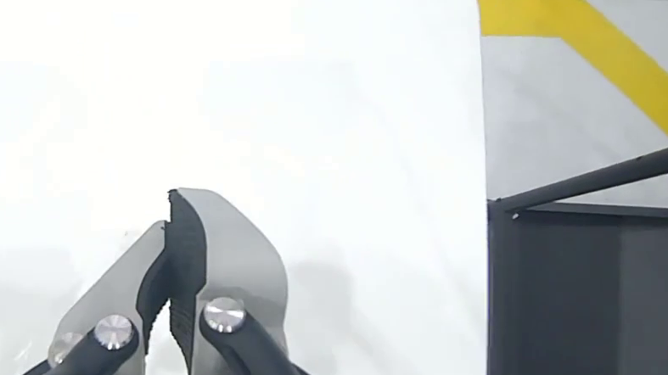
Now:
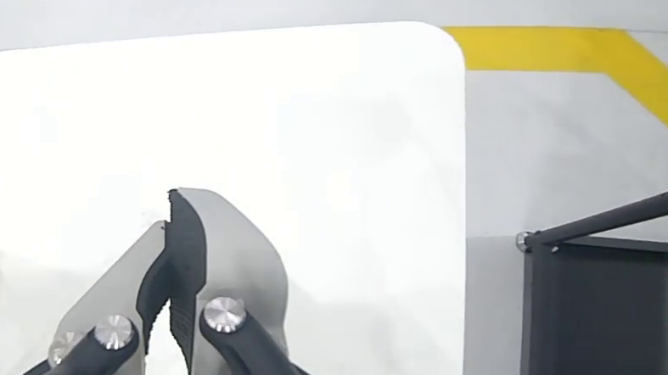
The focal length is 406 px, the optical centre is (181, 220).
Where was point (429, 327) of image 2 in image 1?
[448, 329]
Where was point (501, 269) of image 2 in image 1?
hidden
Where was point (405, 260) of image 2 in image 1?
[417, 250]
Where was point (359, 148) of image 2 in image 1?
[357, 113]
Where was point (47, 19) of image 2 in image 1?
out of view
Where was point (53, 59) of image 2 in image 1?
out of view
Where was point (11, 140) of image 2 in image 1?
out of view
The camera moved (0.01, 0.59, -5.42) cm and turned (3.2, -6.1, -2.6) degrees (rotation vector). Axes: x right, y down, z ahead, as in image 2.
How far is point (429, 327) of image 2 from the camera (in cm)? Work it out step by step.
Match in image 1: (448, 329)
Lens distortion: too large to triangulate
Depth by eye: about 21.1 cm
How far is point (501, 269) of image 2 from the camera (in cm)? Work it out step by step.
Match in image 1: hidden, so can't triangulate
Depth by eye: about 68.6 cm
